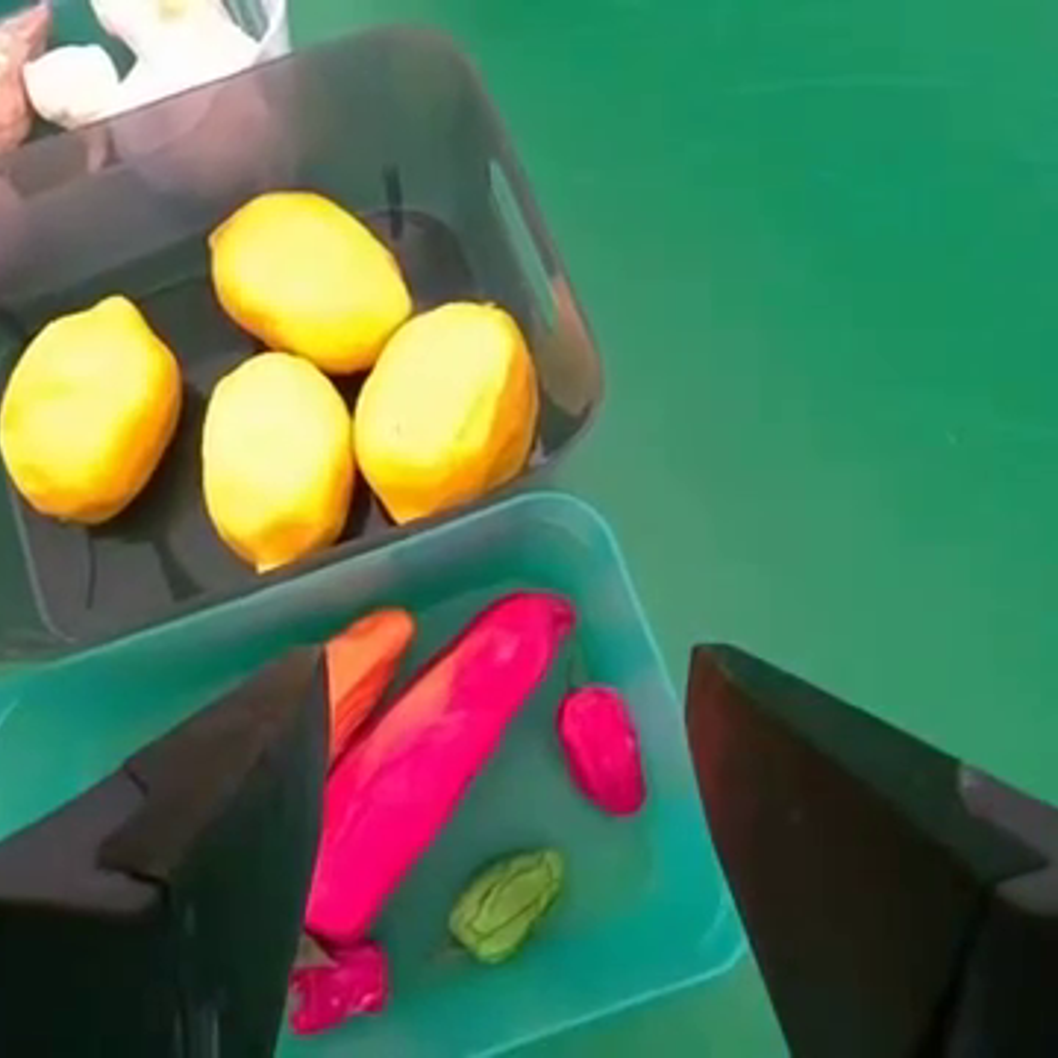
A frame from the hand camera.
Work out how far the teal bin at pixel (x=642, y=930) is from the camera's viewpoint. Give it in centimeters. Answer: 29.5 cm
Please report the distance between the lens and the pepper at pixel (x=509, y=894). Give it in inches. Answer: 11.3 in
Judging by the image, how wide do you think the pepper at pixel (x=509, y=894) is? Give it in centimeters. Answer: 2.1 cm
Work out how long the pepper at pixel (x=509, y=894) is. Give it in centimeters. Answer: 3.6 cm
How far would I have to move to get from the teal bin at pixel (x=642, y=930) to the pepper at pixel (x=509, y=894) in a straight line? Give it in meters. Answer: 0.044 m
